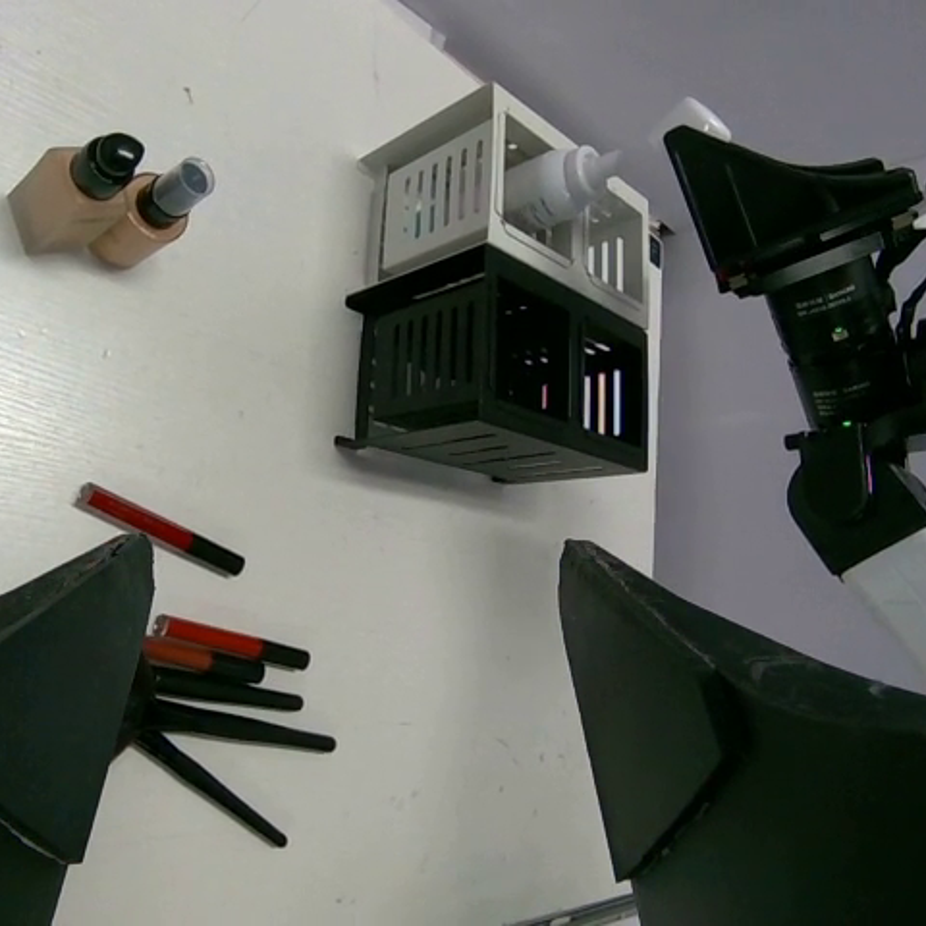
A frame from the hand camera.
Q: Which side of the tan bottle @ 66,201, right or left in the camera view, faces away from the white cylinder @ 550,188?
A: Left
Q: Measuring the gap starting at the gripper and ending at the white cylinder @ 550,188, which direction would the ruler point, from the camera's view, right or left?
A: Right
